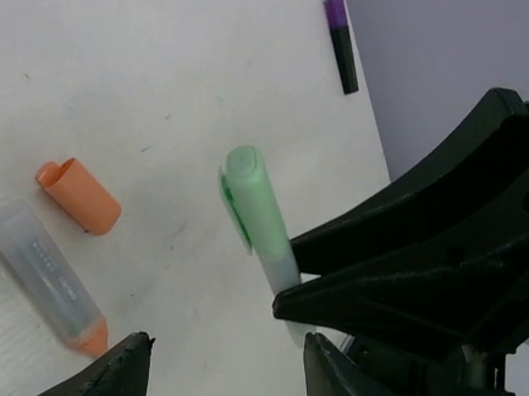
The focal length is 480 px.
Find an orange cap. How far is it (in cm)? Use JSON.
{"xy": [71, 185], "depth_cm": 24.4}
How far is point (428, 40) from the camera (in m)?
0.598
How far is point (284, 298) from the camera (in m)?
0.205
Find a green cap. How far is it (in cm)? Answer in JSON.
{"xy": [244, 182], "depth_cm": 16.6}
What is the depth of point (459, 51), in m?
0.588
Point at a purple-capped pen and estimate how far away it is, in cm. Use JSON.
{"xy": [334, 4], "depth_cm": 52.0}
